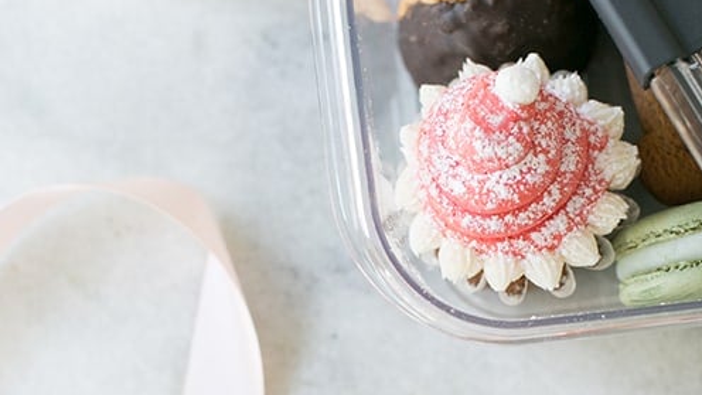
Input: teleop here, will the pink frosted cookie @ <515, 177> fit between the pads at 0.09 m open? Write 1 for yes and 0 for no.
Output: 1
Input: teleop here, will the piped pink frosting swirl fit between the pads at 0.099 m open? Write 1 for yes and 0 for no.
Output: 1
